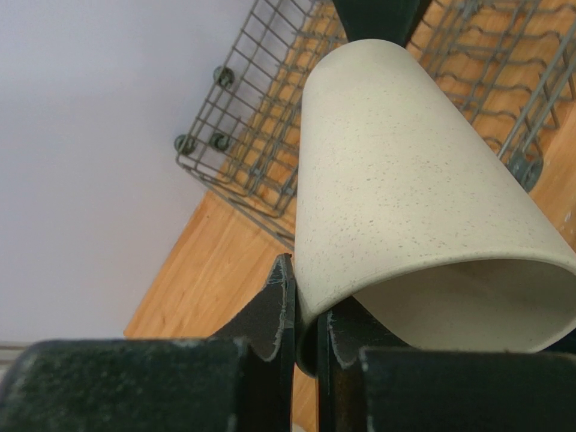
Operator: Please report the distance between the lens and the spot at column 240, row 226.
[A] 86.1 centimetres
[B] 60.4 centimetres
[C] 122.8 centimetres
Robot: [B] 60.4 centimetres
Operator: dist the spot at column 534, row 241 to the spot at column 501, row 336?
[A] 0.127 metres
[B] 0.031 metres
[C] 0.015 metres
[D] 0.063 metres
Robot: [D] 0.063 metres
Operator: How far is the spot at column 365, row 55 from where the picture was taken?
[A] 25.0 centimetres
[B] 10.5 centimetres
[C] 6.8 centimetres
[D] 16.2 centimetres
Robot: [D] 16.2 centimetres
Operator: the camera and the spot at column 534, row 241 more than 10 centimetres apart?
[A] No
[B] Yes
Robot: [A] No
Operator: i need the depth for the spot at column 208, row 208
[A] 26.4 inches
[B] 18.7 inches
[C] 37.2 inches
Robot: [A] 26.4 inches
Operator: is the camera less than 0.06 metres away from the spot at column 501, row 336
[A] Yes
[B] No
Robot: [B] No
